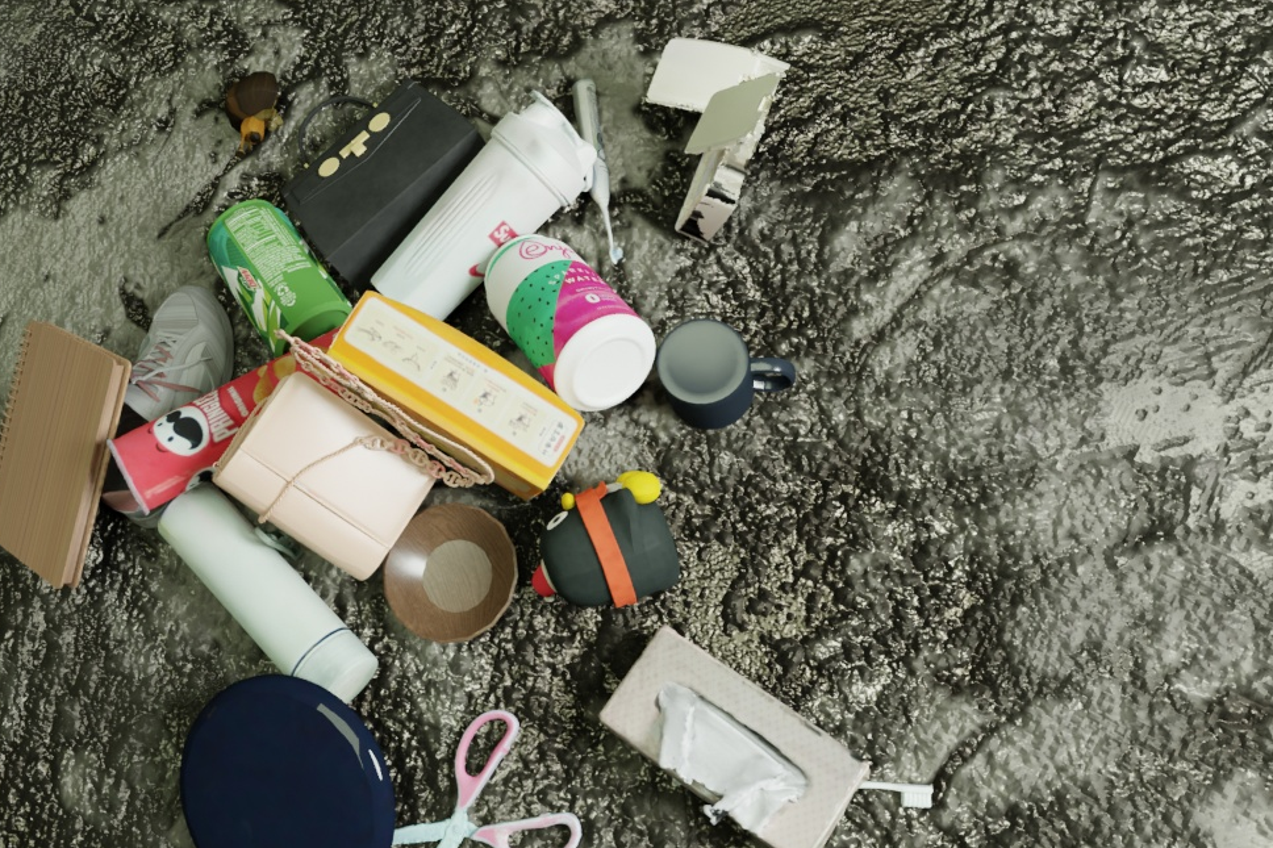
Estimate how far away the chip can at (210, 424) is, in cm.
105.2
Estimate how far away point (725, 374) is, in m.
0.93
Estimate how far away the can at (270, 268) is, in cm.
111.3
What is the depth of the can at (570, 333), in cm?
99.2
